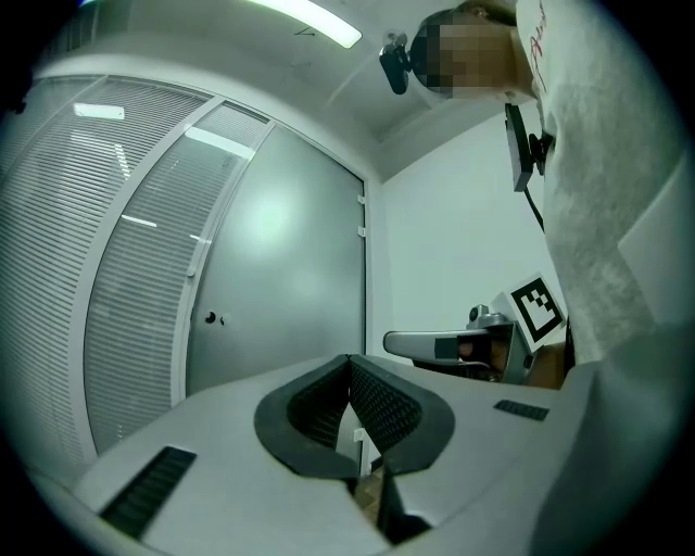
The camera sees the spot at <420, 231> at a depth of 110.8 cm.
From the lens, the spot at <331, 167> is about 111.7 cm away.
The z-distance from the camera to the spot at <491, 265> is 72.8 cm.
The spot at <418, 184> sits 121.0 cm from the camera.
